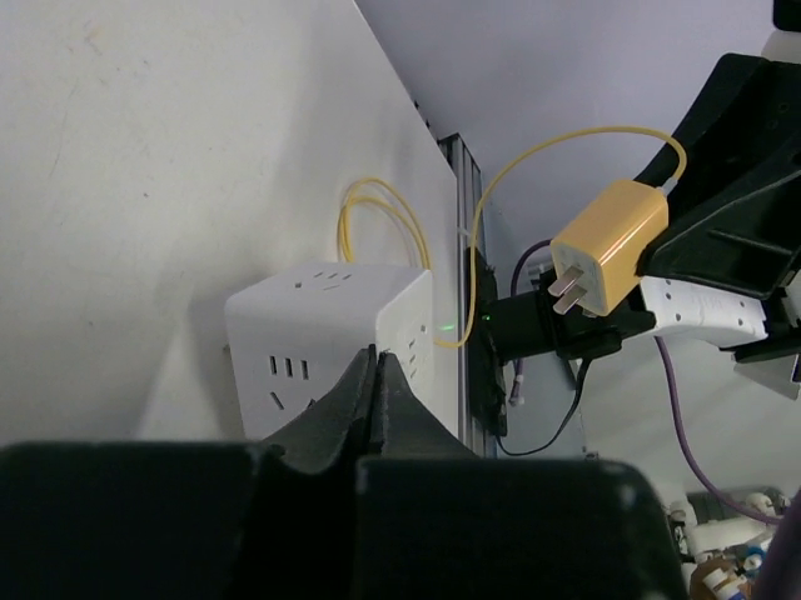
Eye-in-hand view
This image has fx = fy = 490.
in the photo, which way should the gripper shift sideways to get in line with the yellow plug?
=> Right
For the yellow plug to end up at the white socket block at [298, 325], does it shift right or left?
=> Left
